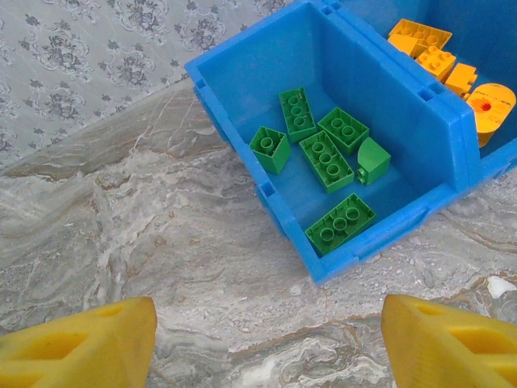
The width across the small green brick at pixel (300, 123) works out to 3.1 cm.
Looking through the camera, the green plastic brick at pixel (327, 162) is about 35.2 cm away.
In camera coordinates, the blue bin at pixel (327, 48) has a depth of 33.7 cm.
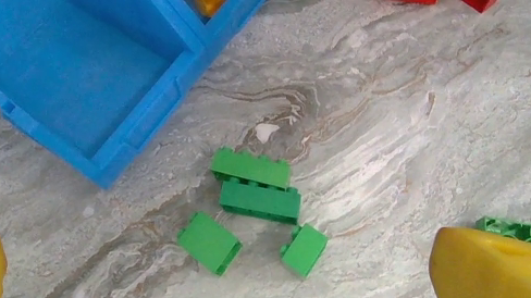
The width across the green lego at pixel (207, 240) works out to 4.3 cm.
Looking through the camera, the blue bin at pixel (86, 47) is about 48.1 cm away.
In camera coordinates, the green lego at pixel (207, 240) has a depth of 33.1 cm.
